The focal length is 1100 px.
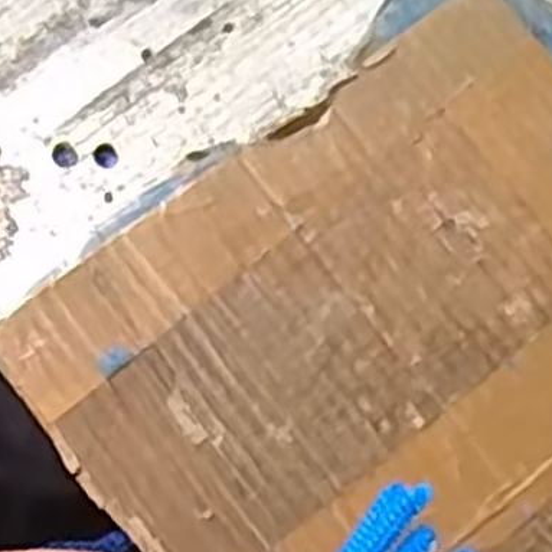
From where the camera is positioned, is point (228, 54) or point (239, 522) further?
point (228, 54)

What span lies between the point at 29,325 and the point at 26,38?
10.7 cm

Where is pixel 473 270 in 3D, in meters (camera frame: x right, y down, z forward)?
(0.068, -0.002, 0.383)

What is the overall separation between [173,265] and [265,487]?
0.268 feet

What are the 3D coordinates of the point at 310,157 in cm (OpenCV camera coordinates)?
(1.2, -4.1, 39.0)

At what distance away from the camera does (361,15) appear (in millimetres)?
409

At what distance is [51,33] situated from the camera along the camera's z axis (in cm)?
39.9

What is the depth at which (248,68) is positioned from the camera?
40.2 cm

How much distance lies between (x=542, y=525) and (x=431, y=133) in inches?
5.53

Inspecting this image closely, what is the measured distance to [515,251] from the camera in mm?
385

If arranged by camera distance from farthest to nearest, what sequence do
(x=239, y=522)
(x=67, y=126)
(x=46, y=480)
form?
(x=46, y=480) → (x=67, y=126) → (x=239, y=522)

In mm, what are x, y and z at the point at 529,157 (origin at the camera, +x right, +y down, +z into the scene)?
(90, -42, 394)

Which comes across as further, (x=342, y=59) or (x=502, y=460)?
(x=342, y=59)

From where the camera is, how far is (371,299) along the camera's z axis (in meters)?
0.378

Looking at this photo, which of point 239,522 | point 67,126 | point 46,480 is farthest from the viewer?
point 46,480

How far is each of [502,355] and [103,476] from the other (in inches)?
5.52

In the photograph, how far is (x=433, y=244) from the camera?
384mm

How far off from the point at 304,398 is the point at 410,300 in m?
0.050

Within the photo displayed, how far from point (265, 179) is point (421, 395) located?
9.2 cm

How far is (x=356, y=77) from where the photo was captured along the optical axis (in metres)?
0.398

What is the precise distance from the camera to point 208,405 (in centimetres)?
36.5

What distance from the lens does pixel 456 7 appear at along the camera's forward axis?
40.8 cm
